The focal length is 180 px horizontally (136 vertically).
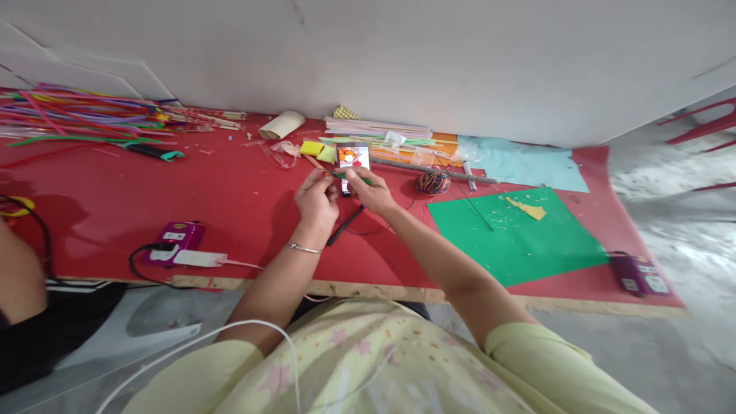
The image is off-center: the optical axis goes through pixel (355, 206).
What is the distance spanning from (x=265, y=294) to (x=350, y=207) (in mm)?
256

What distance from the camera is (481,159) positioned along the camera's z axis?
1.693 feet

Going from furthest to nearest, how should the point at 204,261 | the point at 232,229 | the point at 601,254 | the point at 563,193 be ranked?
the point at 563,193, the point at 601,254, the point at 232,229, the point at 204,261

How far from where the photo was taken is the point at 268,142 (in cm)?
48.2

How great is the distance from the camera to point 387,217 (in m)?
0.324

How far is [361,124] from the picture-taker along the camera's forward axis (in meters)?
0.499

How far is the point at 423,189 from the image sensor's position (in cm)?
42.0

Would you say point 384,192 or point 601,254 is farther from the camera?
point 601,254

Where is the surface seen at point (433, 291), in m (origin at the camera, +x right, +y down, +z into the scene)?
(0.154, 0.221, 0.356)

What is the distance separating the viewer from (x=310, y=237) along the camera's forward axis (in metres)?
0.293

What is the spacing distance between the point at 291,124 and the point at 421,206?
443 millimetres

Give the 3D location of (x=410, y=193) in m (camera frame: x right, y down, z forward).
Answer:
(0.139, -0.048, 0.455)

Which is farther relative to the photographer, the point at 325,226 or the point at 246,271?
the point at 246,271

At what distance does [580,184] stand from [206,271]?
97.6 centimetres

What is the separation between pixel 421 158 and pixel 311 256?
43.9 centimetres

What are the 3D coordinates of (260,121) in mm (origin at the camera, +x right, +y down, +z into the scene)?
(-275, -333, 525)

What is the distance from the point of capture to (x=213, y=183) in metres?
0.424

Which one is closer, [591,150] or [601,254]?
[601,254]

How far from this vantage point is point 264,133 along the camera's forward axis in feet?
1.554

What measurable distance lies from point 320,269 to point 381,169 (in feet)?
1.114

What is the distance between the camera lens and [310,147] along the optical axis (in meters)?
0.470

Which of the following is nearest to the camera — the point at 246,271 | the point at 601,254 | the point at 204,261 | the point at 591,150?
the point at 204,261

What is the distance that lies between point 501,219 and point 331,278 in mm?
441
